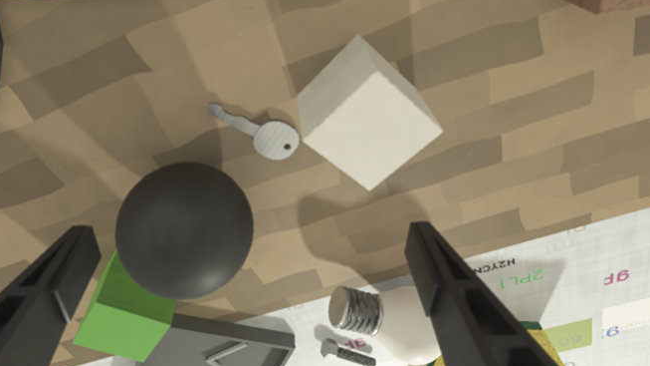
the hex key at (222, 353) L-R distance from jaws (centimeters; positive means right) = -4
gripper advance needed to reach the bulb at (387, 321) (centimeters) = 5
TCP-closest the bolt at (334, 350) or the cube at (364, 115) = cube
